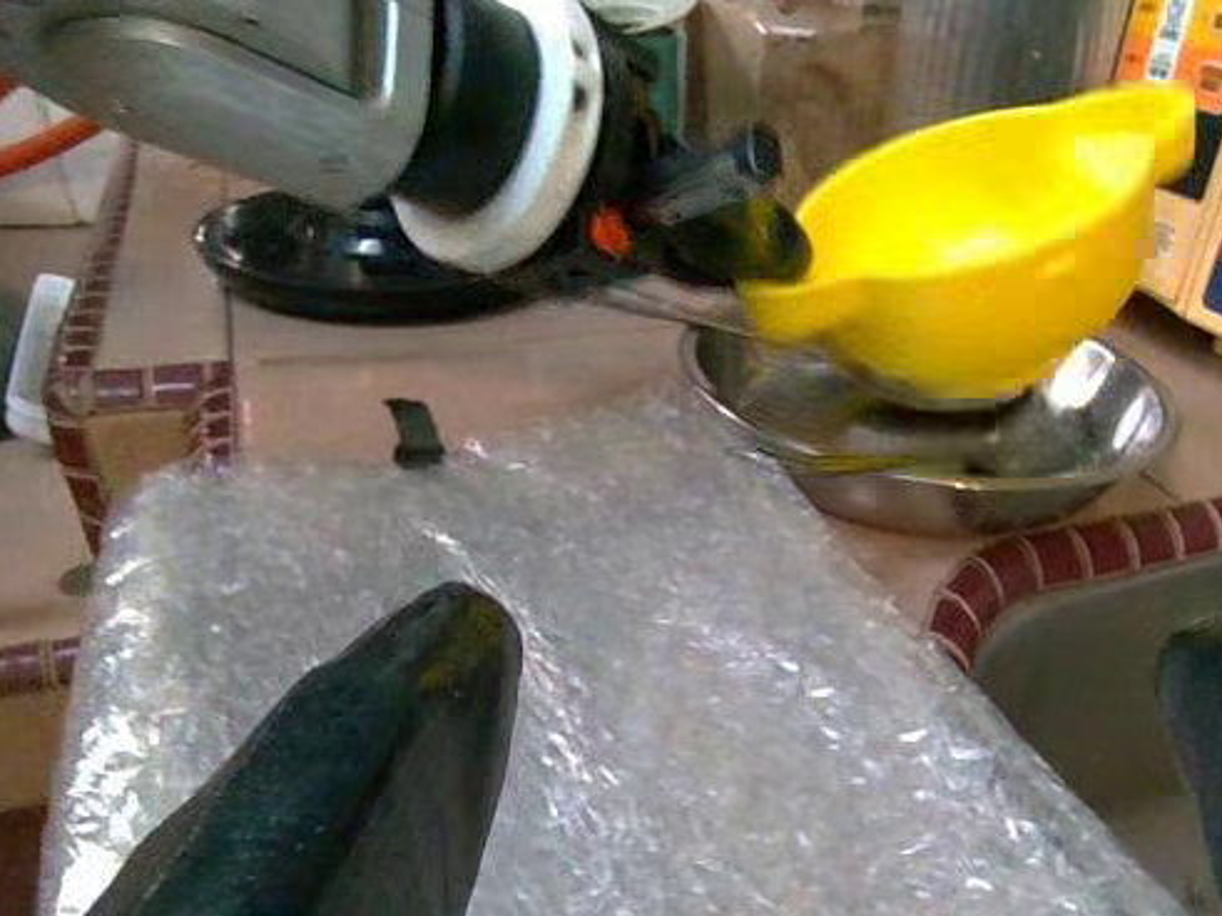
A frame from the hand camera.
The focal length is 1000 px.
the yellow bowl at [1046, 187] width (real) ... 117mm.
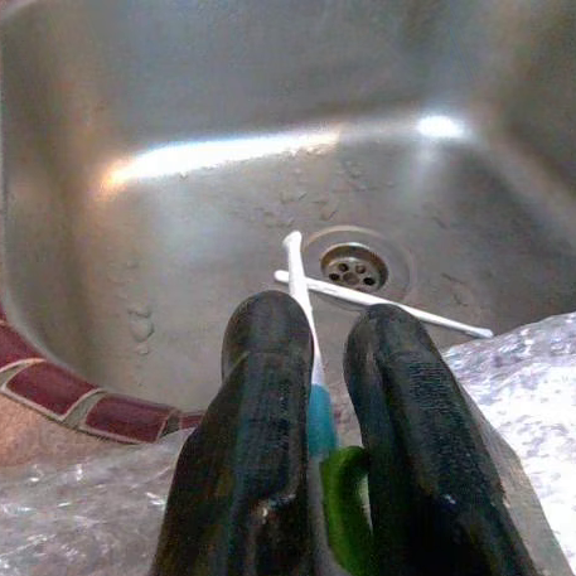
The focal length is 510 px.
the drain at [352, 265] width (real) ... 51mm.
